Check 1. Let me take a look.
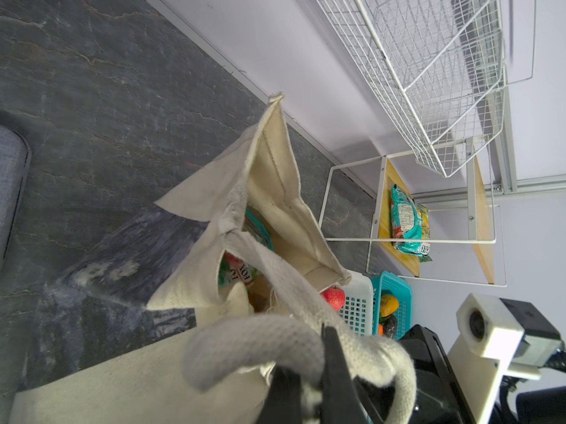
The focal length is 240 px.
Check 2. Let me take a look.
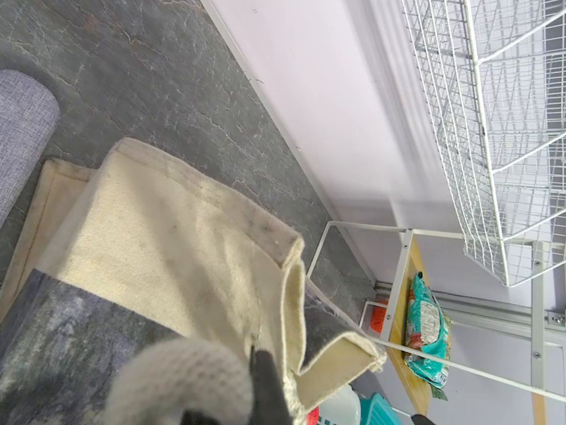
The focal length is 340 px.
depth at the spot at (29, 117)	24.4 cm
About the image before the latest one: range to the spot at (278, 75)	49.0 cm
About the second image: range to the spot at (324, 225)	73.9 cm
